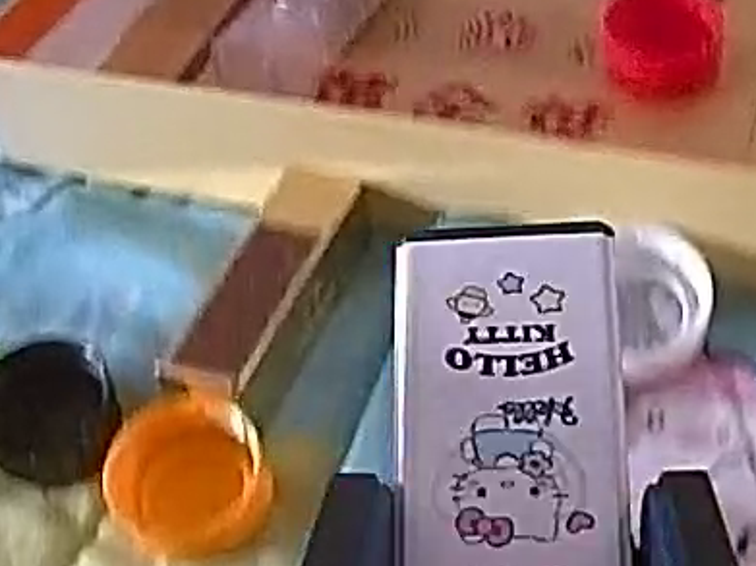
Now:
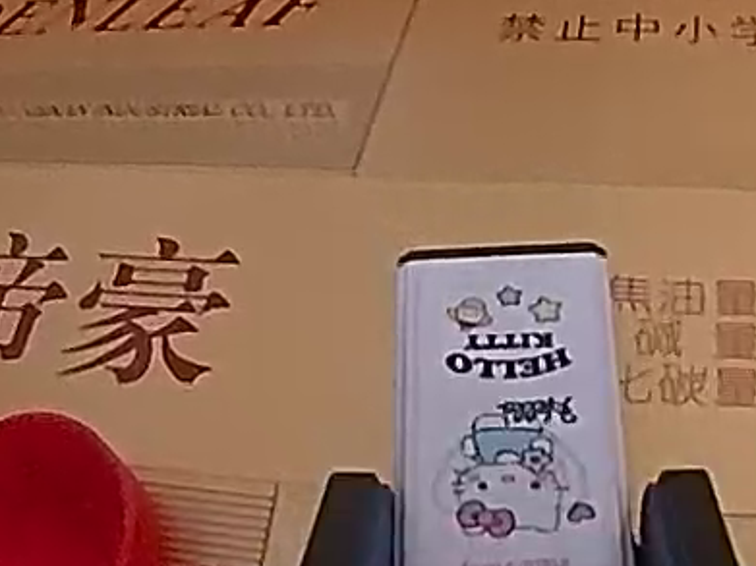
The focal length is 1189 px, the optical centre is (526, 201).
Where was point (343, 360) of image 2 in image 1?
out of view
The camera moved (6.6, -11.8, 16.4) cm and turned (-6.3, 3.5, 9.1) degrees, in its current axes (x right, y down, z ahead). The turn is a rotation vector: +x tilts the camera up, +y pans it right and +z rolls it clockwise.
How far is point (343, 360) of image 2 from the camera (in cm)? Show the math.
In image 1: out of view, so can't triangulate
Depth by eye ≈ 15.0 cm
